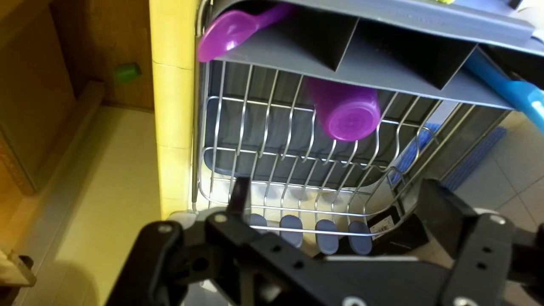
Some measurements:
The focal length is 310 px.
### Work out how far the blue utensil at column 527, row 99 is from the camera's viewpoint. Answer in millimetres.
Approximately 265 millimetres.

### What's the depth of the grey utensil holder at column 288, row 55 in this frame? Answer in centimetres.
Approximately 24.7 centimetres.

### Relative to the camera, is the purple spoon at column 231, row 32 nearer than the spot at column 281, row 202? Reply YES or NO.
YES

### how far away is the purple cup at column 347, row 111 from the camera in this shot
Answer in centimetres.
29.2 centimetres or so.

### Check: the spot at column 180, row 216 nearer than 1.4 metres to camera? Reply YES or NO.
YES

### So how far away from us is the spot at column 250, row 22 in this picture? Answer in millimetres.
224 millimetres.

